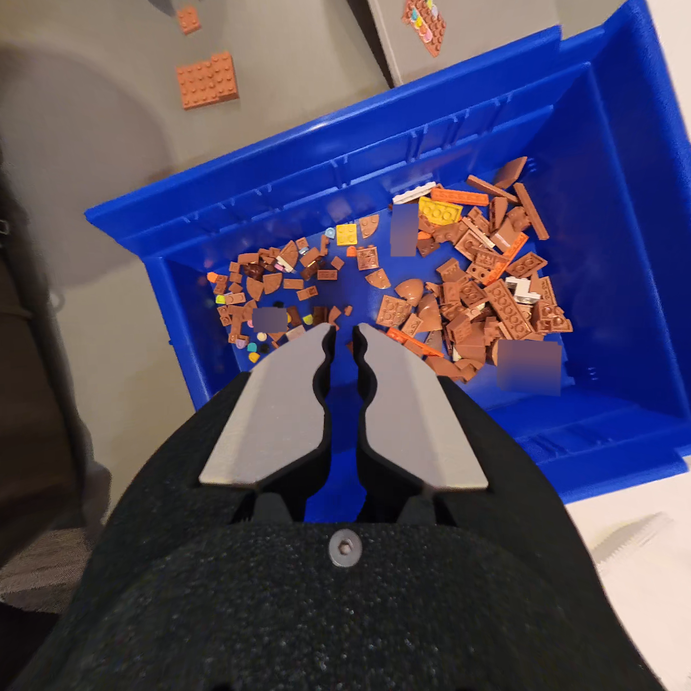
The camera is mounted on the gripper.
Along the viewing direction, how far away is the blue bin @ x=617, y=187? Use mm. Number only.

157

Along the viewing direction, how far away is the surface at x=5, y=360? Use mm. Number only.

219

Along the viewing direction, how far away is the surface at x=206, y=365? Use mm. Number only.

211

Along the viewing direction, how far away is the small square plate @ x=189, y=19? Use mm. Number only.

237

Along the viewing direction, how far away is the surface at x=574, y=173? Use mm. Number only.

178

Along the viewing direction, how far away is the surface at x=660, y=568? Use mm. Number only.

202

